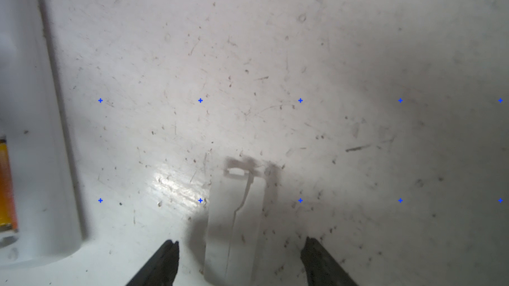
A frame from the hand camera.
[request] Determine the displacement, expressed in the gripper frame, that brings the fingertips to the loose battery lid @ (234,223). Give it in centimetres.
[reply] 0.2 centimetres left, then 0.4 centimetres up, then 1.1 centimetres forward
